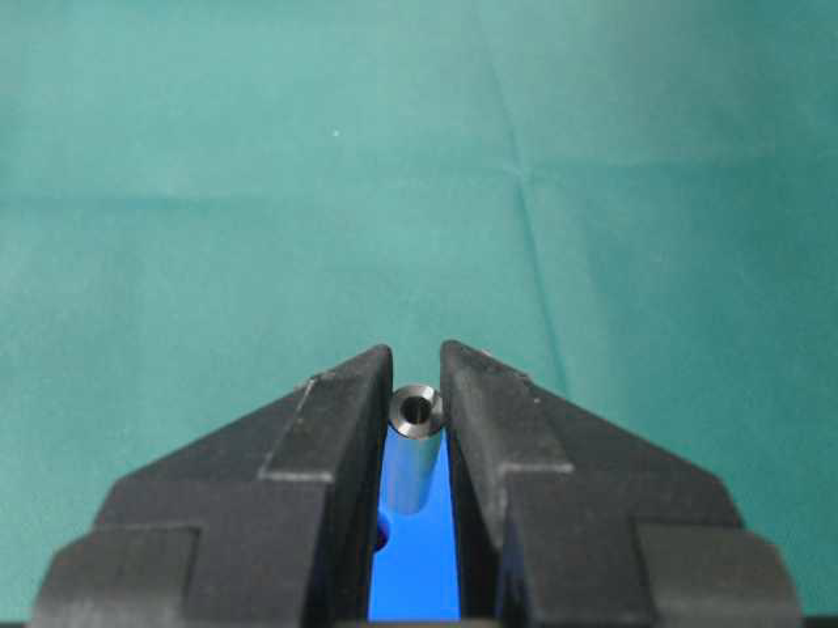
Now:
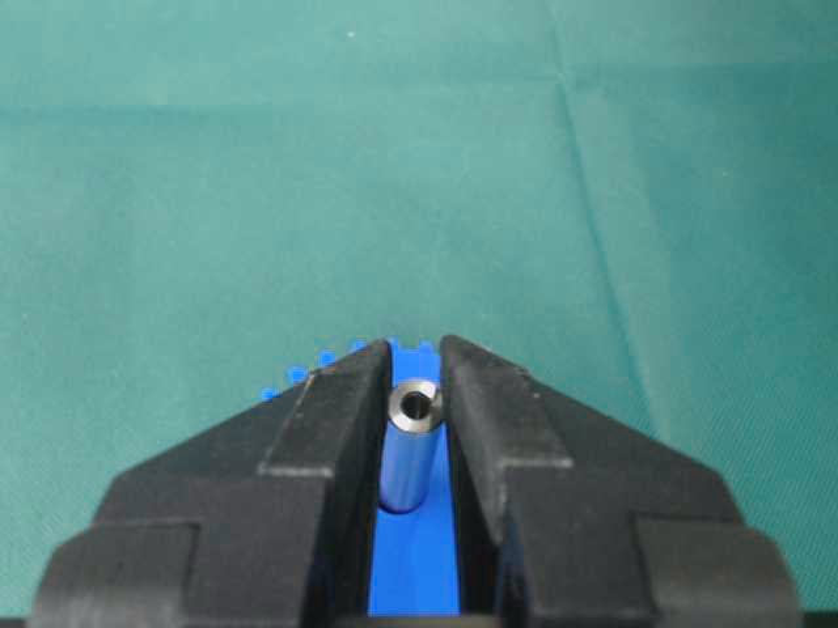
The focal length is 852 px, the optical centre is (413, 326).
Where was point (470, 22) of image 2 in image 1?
[440, 123]
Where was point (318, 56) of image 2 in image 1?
[307, 152]
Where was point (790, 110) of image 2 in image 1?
[717, 203]
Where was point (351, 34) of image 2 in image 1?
[336, 133]
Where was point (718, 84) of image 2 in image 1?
[655, 179]
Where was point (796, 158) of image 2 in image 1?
[722, 246]
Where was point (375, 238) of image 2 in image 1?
[354, 314]
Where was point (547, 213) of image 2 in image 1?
[505, 293]
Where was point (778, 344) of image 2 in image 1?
[702, 409]
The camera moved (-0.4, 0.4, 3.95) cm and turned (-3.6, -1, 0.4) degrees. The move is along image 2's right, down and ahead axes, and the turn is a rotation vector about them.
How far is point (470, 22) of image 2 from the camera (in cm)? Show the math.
Match in image 1: (440, 123)
Lens distortion: small
With the camera's turn undone = (440, 123) rotated by (3.6, 1, -0.4) degrees = (454, 65)
Parallax in y = 65 - 22 = 43 px
Pixels from centre = 65 - 326 = -261 px
Depth = (focal length × move down - pixels from centre × move ahead) / parallax = (852 × 0.4 - (-261) × 3.95) / 43 = (340.8 - (-1030.95)) / 43 = 1371.75 / 43 = 31.9 cm
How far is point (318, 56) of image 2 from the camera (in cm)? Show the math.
Match in image 1: (307, 152)
Lens distortion: small
With the camera's turn undone = (307, 152) rotated by (3.6, 1, -0.4) degrees = (319, 97)
Parallax in y = 97 - 56 = 41 px
Pixels from centre = 97 - 326 = -229 px
Depth = (focal length × move down - pixels from centre × move ahead) / parallax = (852 × 0.4 - (-229) × 3.95) / 41 = (340.8 - (-904.55)) / 41 = 1245.35 / 41 = 30.4 cm
